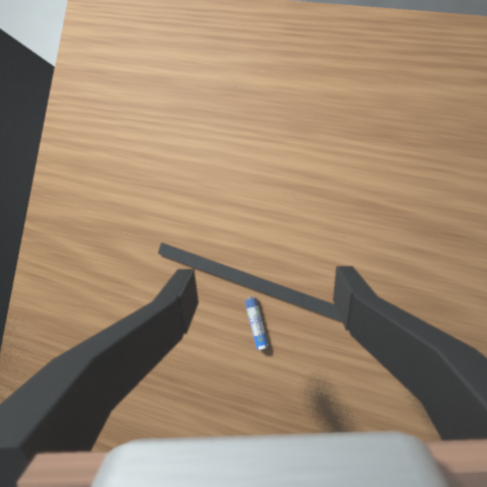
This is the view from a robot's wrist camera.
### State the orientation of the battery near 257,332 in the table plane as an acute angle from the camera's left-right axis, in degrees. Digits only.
75

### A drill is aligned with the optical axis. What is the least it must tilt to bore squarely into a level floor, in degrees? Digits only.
14

